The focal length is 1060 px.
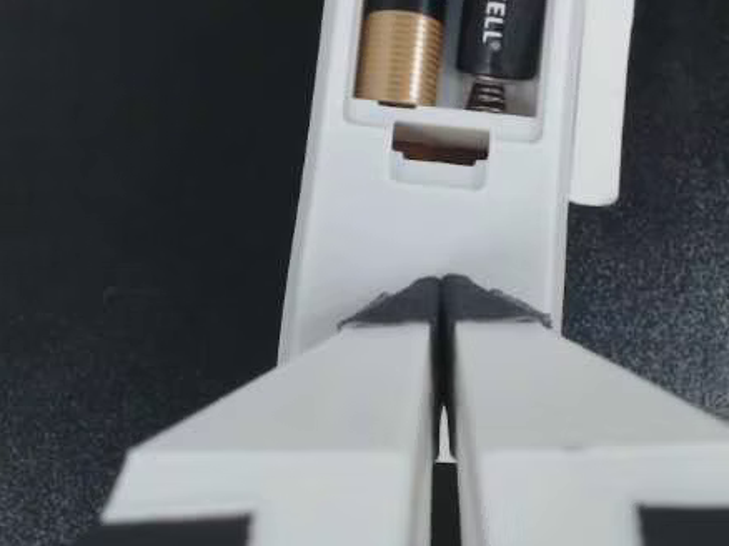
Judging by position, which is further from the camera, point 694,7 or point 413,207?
point 694,7

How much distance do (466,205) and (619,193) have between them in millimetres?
43

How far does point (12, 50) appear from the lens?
208 mm

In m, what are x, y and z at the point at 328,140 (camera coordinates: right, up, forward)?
(-0.006, 0.022, 0.174)

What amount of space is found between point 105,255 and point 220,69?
0.041 metres

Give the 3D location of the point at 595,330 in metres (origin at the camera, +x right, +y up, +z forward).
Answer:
(0.043, -0.011, 0.197)

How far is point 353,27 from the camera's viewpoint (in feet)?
0.594

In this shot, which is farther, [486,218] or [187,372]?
[187,372]

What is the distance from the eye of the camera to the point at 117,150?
0.675 feet

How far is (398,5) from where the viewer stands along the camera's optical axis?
0.599 feet

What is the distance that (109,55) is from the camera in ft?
0.679

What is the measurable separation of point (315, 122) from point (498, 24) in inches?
1.36

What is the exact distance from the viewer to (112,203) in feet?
0.672

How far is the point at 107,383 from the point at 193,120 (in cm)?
5.2

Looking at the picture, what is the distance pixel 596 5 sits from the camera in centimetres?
20.1

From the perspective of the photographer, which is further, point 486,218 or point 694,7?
point 694,7

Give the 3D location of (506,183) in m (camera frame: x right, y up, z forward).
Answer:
(0.023, 0.015, 0.172)

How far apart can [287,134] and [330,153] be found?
33 millimetres

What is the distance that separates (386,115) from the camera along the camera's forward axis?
17.6 cm

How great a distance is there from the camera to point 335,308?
166 mm
